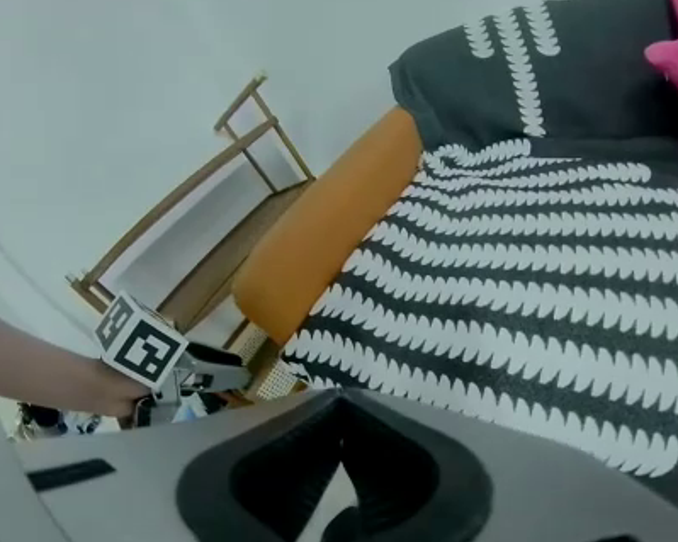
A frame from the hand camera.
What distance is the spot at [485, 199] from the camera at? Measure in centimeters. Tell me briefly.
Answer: The spot at [485, 199] lies at roughly 41.2 centimeters from the camera.
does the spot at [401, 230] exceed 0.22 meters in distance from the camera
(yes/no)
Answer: yes
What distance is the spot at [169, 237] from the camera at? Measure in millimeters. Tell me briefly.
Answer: The range from the camera to the spot at [169, 237] is 811 millimeters.
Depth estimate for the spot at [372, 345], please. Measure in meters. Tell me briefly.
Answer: The spot at [372, 345] appears at a camera distance of 0.330 meters.
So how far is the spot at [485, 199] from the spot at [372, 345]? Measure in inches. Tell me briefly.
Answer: Taking depth into account, the spot at [485, 199] and the spot at [372, 345] are 12.8 inches apart.
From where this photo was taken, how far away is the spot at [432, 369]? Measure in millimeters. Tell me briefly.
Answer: The estimated depth of the spot at [432, 369] from the camera is 276 millimeters.
